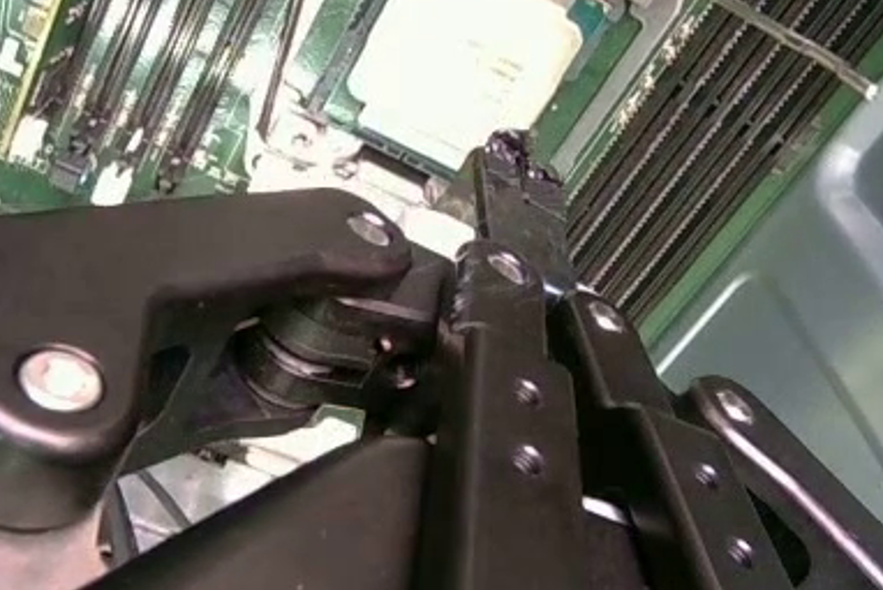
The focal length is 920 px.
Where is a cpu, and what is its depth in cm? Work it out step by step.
Location: (472, 54)
Edge pixels: (383, 9), (543, 105)
Size in the image = √((543 - 383)² + (105 - 9)²) = 187 px
True size ≈ 4.2 cm
Depth = focal length × true size / size in the image = 920 × 4.2 / 187 = 20.7 cm
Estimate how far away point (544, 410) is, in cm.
9.3
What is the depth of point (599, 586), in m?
0.083
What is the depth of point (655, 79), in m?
0.215
